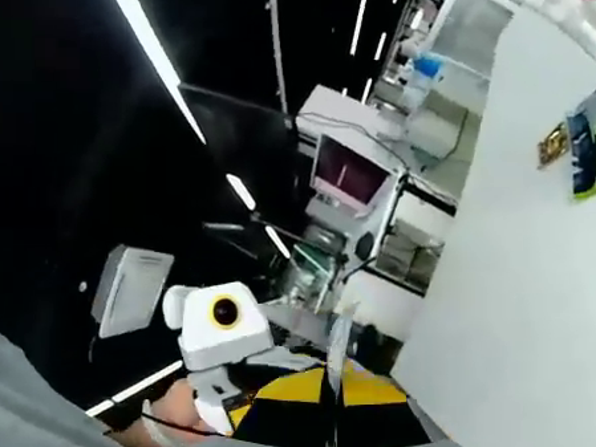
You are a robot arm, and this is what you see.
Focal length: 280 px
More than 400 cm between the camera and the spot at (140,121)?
No.
